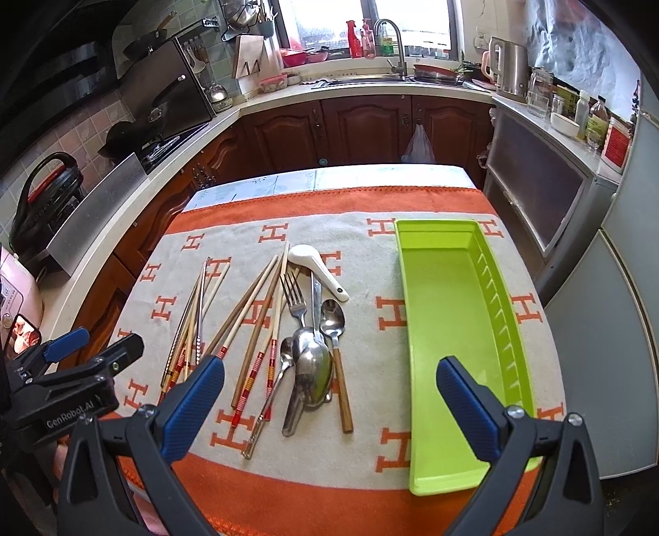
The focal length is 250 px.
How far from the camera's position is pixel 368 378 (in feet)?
0.792

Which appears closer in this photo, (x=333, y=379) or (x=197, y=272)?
(x=333, y=379)

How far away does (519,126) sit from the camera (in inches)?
22.08

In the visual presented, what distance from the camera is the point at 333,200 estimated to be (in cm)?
43.2

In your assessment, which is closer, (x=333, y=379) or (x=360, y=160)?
(x=333, y=379)

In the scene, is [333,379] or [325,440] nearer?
[325,440]

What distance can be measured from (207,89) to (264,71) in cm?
35.5

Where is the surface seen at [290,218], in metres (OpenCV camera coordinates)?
(-0.068, -0.113, 0.419)

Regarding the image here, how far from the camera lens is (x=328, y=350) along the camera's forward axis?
250mm

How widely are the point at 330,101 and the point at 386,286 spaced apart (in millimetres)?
898

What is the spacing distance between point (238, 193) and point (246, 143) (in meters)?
0.637

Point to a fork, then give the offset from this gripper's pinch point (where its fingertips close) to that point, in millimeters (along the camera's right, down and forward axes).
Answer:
(295,299), offset (-45, -17, 183)

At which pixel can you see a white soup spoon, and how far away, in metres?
[317,270], 0.319 metres

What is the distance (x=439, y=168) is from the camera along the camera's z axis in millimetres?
475

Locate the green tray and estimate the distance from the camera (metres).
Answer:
(447, 322), 0.261 metres

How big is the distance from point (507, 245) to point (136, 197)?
754 millimetres

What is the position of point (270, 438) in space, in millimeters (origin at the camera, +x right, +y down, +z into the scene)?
(-60, 154, 214)

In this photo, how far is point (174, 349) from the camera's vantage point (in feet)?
0.952

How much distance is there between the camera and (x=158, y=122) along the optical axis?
1.888 feet

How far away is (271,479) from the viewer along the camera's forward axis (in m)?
0.186

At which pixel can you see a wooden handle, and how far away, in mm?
[343, 392], 227 mm

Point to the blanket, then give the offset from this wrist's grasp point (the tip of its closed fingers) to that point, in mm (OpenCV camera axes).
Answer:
[433, 198], offset (180, -188, 273)
